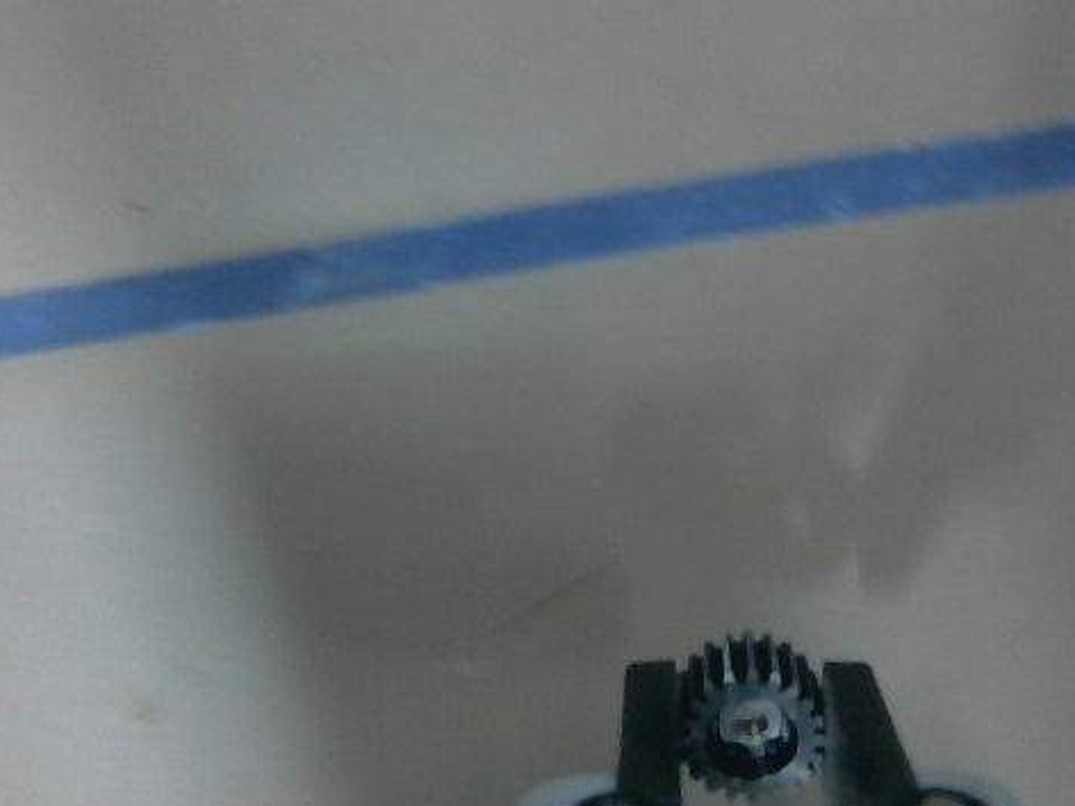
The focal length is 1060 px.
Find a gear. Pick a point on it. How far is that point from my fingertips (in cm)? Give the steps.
Where the fingertips would meet: at (748, 729), depth ≈ 16.0 cm
Gear: at (755, 697), depth ≈ 14.5 cm
Forward = object depth - fingertip depth = 14.5 - 16.0 = -1.5 cm
Right of the fingertips ≈ 0.0 cm
Down from the fingertips ≈ -1.0 cm
Total distance = √(forward² + right² + down²) = √((-1.5)² + 0.0² + (-1.0)²) = 1.8 cm
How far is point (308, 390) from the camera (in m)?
0.178
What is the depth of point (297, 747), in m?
0.196
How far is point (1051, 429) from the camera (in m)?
0.177
